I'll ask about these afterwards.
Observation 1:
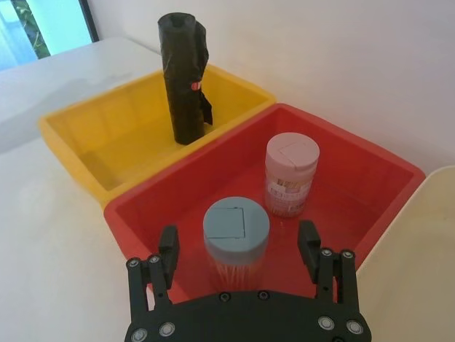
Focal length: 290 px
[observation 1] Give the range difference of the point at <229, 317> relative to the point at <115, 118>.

-0.287 m.

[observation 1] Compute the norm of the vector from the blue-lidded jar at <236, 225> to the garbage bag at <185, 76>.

0.193 m.

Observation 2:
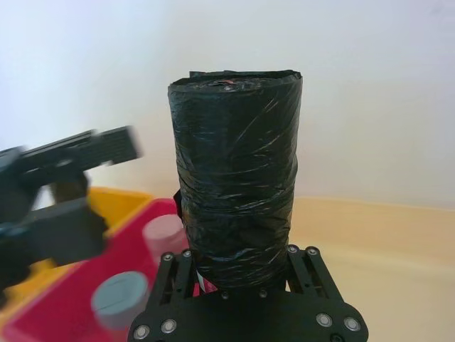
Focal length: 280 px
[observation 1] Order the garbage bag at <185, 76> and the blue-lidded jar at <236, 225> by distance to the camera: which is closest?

The blue-lidded jar.

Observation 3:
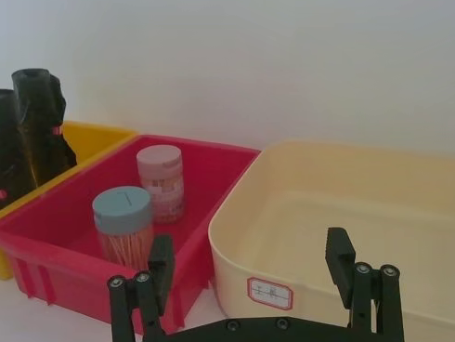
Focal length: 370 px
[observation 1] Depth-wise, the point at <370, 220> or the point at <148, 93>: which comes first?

The point at <370, 220>.

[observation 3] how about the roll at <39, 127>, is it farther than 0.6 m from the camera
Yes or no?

No.

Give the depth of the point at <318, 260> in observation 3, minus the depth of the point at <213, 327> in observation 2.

0.276 m.

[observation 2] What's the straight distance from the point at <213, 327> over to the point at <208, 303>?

0.012 m.

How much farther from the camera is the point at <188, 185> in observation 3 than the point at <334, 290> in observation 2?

0.366 m.

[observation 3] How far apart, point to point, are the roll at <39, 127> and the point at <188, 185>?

0.192 m.

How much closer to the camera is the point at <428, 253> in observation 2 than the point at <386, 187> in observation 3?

0.106 m.

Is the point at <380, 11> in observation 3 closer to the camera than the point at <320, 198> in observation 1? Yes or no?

No.

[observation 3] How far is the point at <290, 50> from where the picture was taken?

0.452 m.

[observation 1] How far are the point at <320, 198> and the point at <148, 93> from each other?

0.273 m.

